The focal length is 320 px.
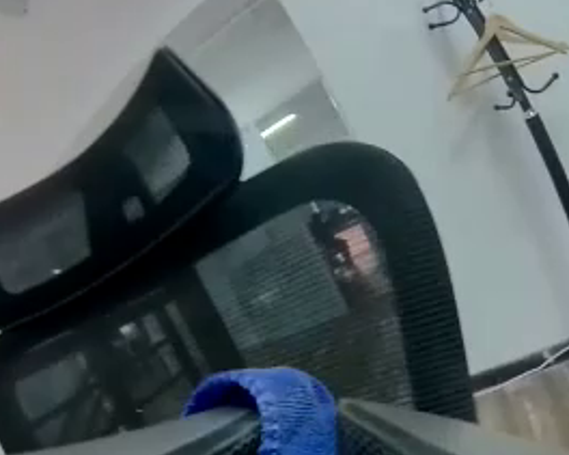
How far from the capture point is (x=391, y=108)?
119.1cm

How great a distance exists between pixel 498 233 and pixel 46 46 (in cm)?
299.8

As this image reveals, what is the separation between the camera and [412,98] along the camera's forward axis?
3.764 ft

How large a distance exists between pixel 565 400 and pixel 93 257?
4.652ft

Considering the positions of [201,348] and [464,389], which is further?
[201,348]

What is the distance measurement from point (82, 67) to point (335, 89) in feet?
5.36

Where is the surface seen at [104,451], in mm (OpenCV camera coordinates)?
(-42, 51, 61)

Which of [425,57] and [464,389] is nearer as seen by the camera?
[464,389]

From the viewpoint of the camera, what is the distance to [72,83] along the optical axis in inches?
73.38

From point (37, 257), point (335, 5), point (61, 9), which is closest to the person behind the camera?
point (37, 257)

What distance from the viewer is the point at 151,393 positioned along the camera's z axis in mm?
266

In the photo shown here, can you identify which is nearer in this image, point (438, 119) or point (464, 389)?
point (464, 389)

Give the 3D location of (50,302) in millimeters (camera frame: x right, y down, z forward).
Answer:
(-235, 73, 287)

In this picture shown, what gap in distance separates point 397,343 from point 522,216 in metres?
1.15

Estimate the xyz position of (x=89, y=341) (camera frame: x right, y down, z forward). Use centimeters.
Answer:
(-19.7, 11.2, 29.2)

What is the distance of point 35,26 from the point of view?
1.99 meters

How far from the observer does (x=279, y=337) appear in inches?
9.51

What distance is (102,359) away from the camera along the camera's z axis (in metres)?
0.29

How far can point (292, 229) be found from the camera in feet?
0.82

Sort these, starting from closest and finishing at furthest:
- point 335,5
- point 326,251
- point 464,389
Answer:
point 464,389 → point 326,251 → point 335,5

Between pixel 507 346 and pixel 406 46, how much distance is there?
1.27 meters

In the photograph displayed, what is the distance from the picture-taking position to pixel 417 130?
3.808ft

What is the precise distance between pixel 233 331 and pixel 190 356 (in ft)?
0.16
